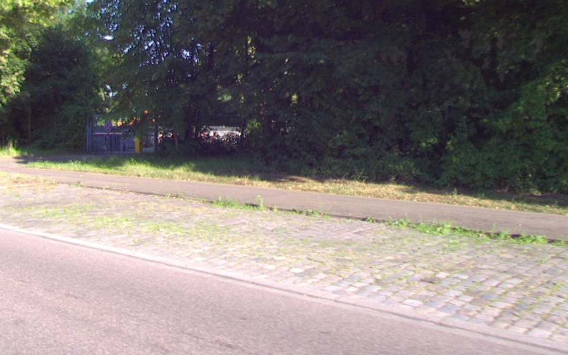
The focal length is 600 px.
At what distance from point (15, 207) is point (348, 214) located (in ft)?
22.1

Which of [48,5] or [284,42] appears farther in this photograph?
[284,42]

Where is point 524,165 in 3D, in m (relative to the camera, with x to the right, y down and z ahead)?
(5.08, -0.29, 13.33)

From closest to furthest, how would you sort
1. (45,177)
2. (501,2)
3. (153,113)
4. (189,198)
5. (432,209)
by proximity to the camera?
(432,209) → (189,198) → (501,2) → (45,177) → (153,113)

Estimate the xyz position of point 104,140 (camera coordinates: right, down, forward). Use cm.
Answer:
(-1026, -205, 3318)

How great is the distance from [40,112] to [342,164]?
70.9ft

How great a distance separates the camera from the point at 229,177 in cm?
1694

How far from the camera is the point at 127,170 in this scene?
2014 cm

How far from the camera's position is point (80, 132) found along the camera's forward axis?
100 feet

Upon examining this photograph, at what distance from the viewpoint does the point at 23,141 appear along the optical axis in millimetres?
34606

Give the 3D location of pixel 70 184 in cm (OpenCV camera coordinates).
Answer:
(-579, 22, 1579)

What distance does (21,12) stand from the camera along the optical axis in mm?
17471

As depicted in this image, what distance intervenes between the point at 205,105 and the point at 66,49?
15573mm

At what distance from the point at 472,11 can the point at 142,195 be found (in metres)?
10.5

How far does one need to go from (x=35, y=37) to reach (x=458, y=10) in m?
22.5

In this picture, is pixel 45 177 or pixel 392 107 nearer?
pixel 392 107

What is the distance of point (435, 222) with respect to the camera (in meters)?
9.99

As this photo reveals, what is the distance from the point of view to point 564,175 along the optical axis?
43.7 ft

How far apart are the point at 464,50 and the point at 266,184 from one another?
6.05 m

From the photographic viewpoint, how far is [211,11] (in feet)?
51.2

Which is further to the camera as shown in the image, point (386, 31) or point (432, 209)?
point (386, 31)

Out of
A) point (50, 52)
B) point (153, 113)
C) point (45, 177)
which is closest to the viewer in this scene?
point (45, 177)

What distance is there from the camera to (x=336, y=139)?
15.8 m
